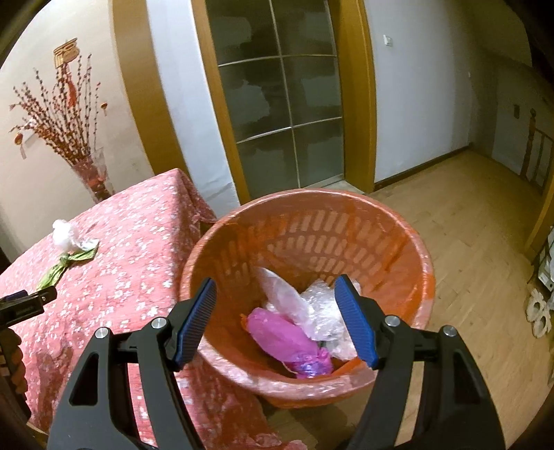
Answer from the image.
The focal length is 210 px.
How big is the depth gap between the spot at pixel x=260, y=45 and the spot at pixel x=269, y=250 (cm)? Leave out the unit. 58.1
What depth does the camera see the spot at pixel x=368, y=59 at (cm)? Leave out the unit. 93.0
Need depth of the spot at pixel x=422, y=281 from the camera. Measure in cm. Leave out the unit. 16.8
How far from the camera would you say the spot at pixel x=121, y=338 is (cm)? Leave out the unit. 6.3
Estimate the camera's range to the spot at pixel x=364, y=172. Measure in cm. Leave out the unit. 148.6
